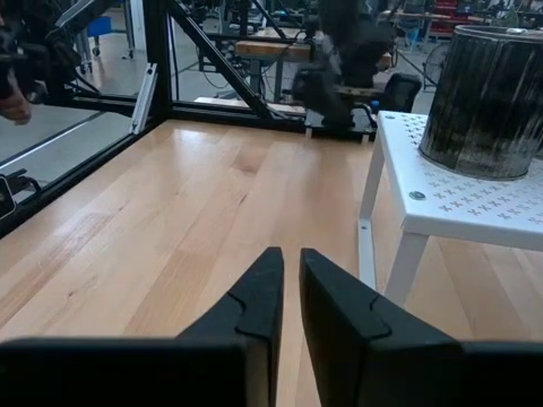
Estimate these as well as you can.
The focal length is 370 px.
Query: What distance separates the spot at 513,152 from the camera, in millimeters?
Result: 248 millimeters
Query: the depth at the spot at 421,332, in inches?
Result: 2.4 inches
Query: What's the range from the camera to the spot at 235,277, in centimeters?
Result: 35.3 centimeters
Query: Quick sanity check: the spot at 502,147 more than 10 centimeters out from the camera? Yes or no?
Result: yes
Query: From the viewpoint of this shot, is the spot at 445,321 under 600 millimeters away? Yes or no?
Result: yes
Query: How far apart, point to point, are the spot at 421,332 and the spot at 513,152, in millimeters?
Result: 237 millimeters
